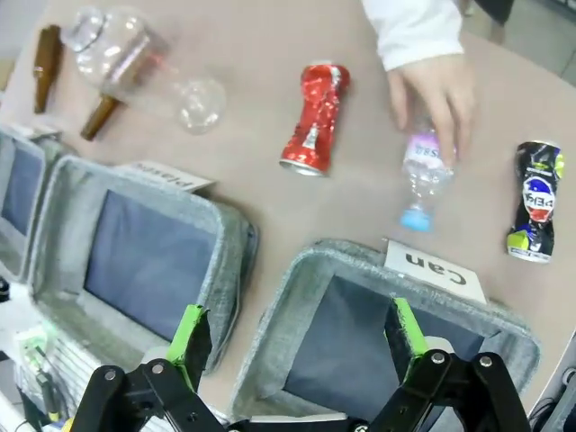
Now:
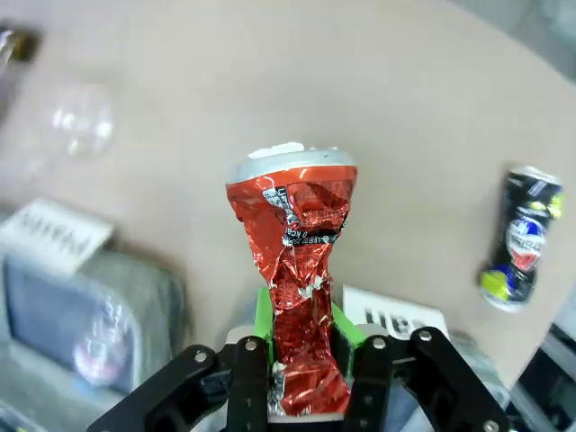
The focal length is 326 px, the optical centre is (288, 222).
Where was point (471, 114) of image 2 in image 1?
[485, 108]
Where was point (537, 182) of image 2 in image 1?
[539, 145]
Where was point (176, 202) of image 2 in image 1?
[264, 166]
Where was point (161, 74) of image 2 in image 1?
[262, 77]
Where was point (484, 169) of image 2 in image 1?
[501, 150]
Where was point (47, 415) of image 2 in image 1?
[102, 341]
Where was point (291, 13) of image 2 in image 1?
[352, 41]
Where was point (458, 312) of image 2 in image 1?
[491, 277]
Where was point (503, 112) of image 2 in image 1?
[512, 107]
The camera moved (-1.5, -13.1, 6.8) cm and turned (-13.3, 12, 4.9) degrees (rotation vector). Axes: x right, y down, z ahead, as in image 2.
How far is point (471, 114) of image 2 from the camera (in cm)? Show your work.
In image 1: (485, 108)
Lens distortion: too large to triangulate
Estimated depth ≈ 25.8 cm
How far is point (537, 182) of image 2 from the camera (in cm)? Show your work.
In image 1: (539, 145)
Lens distortion: too large to triangulate
Estimated depth ≈ 21.9 cm
